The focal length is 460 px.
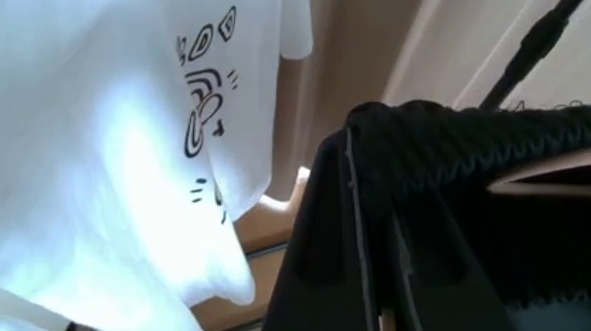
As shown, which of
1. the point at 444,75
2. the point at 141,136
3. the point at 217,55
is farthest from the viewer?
the point at 444,75

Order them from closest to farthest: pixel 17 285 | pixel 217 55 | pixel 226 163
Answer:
pixel 17 285 < pixel 217 55 < pixel 226 163

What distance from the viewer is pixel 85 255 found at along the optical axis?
270 millimetres

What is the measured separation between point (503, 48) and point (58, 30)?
0.87m

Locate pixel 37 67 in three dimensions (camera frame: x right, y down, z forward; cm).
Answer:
(-10.4, -4.0, 19.4)

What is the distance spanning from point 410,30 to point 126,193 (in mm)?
537

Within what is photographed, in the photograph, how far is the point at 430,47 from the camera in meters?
0.90

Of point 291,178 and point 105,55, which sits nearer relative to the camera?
point 105,55

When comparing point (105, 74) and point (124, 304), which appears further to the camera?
point (124, 304)

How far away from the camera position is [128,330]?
0.40 m

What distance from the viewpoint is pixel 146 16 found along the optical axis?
10.36 inches

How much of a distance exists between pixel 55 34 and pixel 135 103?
0.09 meters

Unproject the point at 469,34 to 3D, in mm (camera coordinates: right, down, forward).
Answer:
(327, -246, 838)

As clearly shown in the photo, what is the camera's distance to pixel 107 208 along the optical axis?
282 mm

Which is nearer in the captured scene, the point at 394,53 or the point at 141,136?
the point at 141,136

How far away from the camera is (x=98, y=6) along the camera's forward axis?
220mm

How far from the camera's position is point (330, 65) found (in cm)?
86.6

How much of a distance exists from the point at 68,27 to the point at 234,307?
3.237ft

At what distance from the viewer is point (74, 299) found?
28.5cm

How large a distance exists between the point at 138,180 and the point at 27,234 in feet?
0.36

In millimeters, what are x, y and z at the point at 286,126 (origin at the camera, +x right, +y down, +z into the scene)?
(-13, -71, 837)

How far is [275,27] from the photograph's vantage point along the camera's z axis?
561 millimetres

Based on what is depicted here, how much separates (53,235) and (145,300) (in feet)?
0.57
